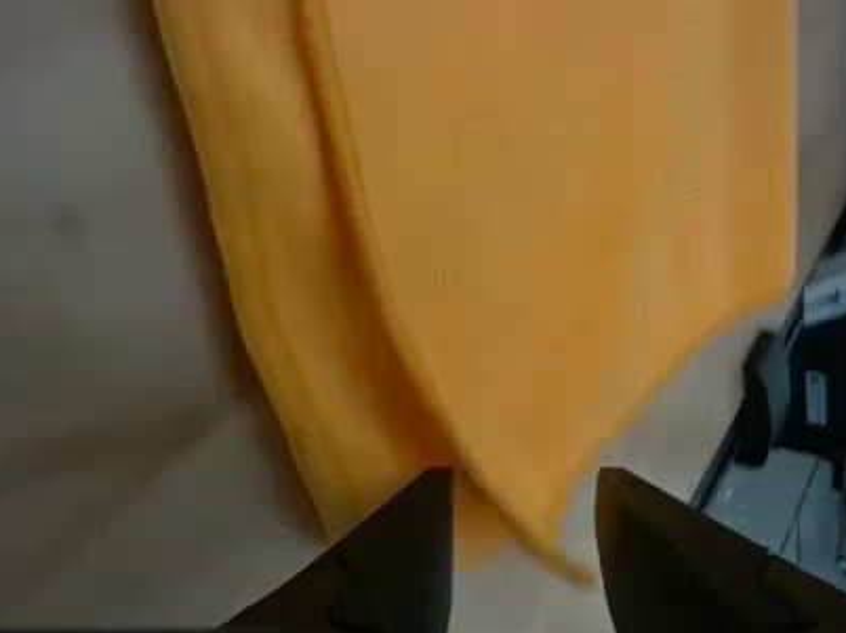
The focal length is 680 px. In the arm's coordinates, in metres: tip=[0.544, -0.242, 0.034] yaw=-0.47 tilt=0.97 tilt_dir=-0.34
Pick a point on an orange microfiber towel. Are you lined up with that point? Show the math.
Orange microfiber towel: pixel (499, 175)
Spot straight below the gripper: (431, 477)
Gap right in the image ≈ 0.018 m
Gap up in the image ≈ 0.052 m
Image right, in the arm's axes = (cos(yaw), sin(yaw)) = (cos(-0.47), sin(-0.47)) = (0.892, -0.453)
Image up, in the arm's axes = (-sin(yaw), cos(yaw)) = (0.453, 0.892)
Move = gap right * image right + gap up * image up = 0.018 * (0.892, -0.453) + 0.052 * (0.453, 0.892) = (0.040, 0.038) m
Target = tip + move = (0.544, -0.242) + (0.040, 0.038) = (0.584, -0.204) m
Distance to move = sqrt(0.040^2 + 0.038^2) = 0.055 m
Lined up (within 0.02 m)? 0.055 >= 0.02, so no
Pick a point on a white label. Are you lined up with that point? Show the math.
White label: pixel (817, 398)
Spot straight below the gripper: (431, 477)
Gap right in the image ≈ 0.417 m
Gap up in the image ≈ -0.075 m (as if seen from straight overhead; perspective puts the point's pixel above the landing spot)
Image right, in the arm's axes = (cos(yaw), sin(yaw)) = (cos(-0.47), sin(-0.47)) = (0.892, -0.453)
Image up, in the arm's axes = (-sin(yaw), cos(yaw)) = (0.453, 0.892)
Move = gap right * image right + gap up * image up = 0.417 * (0.892, -0.453) + (-0.075) * (0.453, 0.892) = (0.338, -0.256) m
Target = tip + move = (0.544, -0.242) + (0.338, -0.256) = (0.882, -0.498) m
Distance to move = sqrt(0.338^2 + (-0.256)^2) = 0.424 m
Lined up (within 0.02 m)? 0.424 >= 0.02, so no
